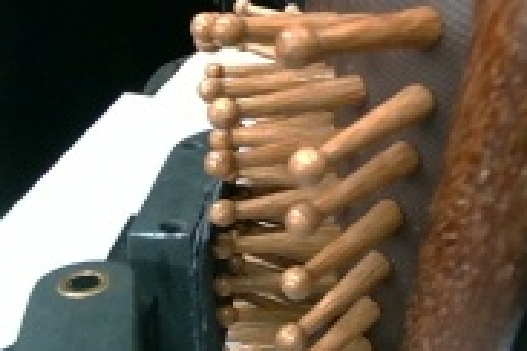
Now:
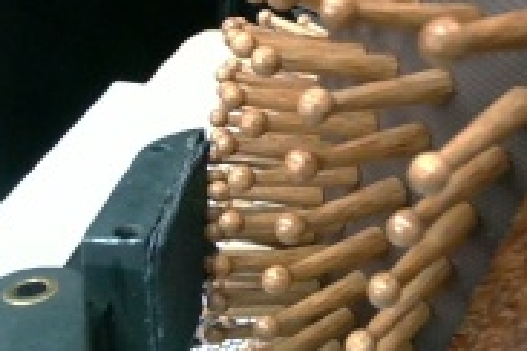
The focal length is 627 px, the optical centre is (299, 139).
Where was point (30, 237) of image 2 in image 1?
[39, 248]
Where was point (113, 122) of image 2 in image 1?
[124, 132]
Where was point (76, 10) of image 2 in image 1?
[71, 17]
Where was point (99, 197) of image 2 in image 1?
[111, 208]
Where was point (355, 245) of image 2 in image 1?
hidden
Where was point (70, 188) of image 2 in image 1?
[80, 199]
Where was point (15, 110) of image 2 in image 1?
[7, 116]
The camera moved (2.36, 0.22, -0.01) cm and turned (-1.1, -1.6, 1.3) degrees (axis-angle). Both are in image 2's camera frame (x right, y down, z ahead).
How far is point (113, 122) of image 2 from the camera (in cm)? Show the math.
In image 1: (124, 132)
Lens distortion: small
Without the rotation = (124, 132) rotated by (1.1, 1.6, -1.3) degrees = (142, 124)
Disparity in x = 142 - 113 = 29 px
Pixels from centre = 142 - 299 = -157 px
Depth = (focal length · move right - pixels from centre · move ahead) / disparity = (627 · 2.36 - (-157) · (-0.01)) / 29 = (1479.72 - 1.57) / 29 = 1478.15 / 29 = 51.0 cm
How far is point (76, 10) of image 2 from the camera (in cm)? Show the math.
In image 1: (71, 17)
Lens distortion: small
Without the rotation = (71, 17) rotated by (1.1, 1.6, -1.3) degrees = (87, 11)
Disparity in x = 87 - 76 = 11 px
Pixels from centre = 87 - 299 = -212 px
Depth = (focal length · move right - pixels from centre · move ahead) / disparity = (627 · 2.36 - (-212) · (-0.01)) / 11 = (1479.72 - 2.12) / 11 = 1477.6 / 11 = 134.3 cm
